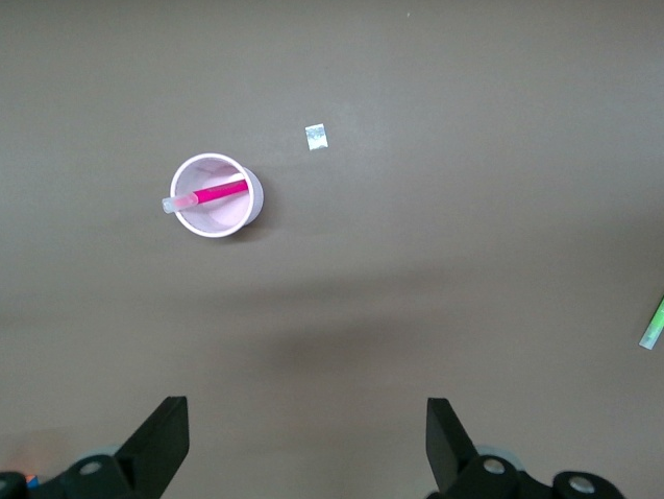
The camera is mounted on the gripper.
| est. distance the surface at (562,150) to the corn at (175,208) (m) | no corn in this image |
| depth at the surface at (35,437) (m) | 0.569 |
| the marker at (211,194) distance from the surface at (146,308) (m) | 0.202 |
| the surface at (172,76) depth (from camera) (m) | 0.506 |
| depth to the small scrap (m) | 0.519 |
